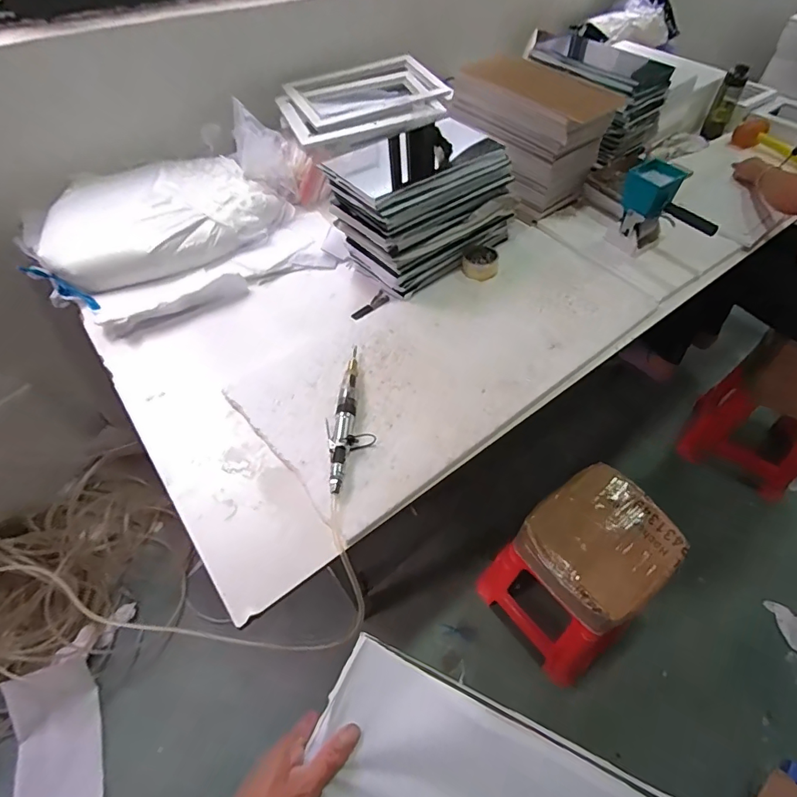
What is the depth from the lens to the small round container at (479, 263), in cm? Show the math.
Edges: (480, 244), (480, 281)
Actual size across the line of sight ≈ 8.9 cm
Size in the image = 281 - 244 = 37 px
Focal length ≈ 460 px
Distance from the camera = focal length × actual size / size in the image = 460 × 8.9 / 37 = 110.6 cm
